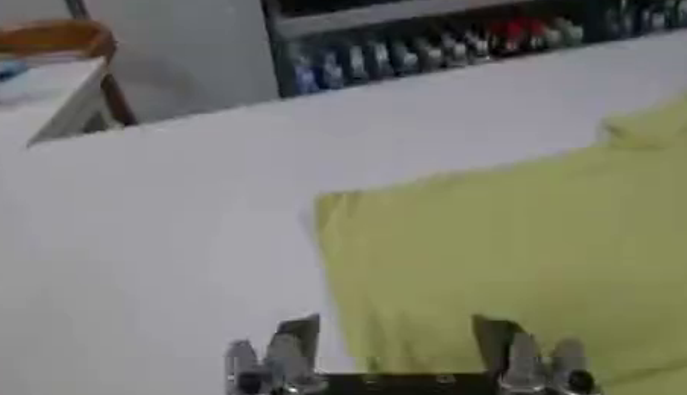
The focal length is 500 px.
The z-distance from the camera to the shirt at (611, 233) is 35.1 cm.
The z-distance from the camera to the surface at (432, 249) is 36.5 cm.
The z-distance from the camera to the surface at (579, 321) is 28.9 cm.
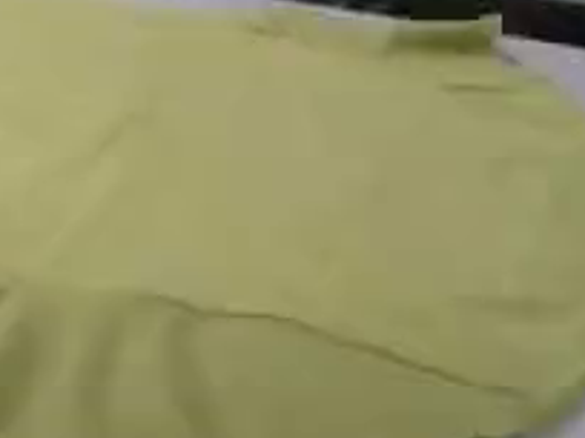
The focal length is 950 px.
The z-distance from the camera to the shirt sleeve at (141, 390) is 26.0 cm.
The z-distance from the camera to the surface at (41, 127) is 43.6 cm.
The z-distance from the camera to the surface at (322, 12) is 68.1 cm.
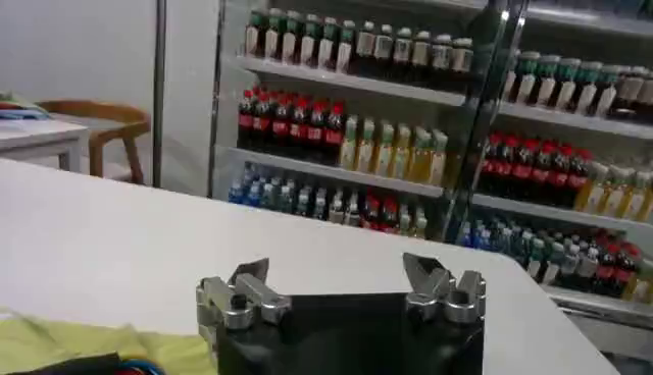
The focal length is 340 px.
The z-distance from the camera to the surface at (213, 208) is 62.6 cm.
The z-distance from the camera to the shirt at (61, 345) is 29.4 cm.
The z-distance from the camera to the surface at (171, 322) is 34.0 cm.
